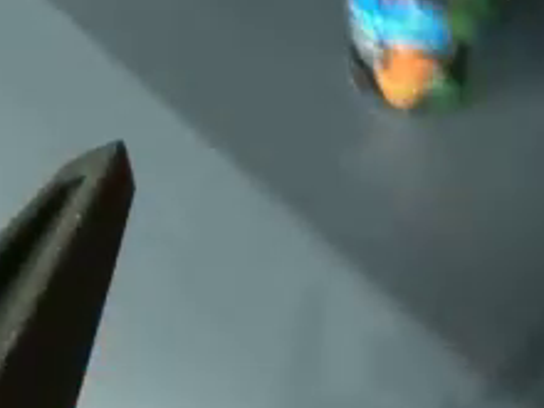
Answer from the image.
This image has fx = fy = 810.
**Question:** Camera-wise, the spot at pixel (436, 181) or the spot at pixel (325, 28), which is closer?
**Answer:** spot at pixel (436, 181)

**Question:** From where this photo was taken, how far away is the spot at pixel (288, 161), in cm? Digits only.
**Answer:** 39.0

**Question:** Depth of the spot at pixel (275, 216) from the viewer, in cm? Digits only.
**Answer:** 37.4

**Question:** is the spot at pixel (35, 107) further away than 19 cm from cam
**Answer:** yes

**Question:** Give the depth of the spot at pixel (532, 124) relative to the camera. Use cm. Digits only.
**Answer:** 38.8

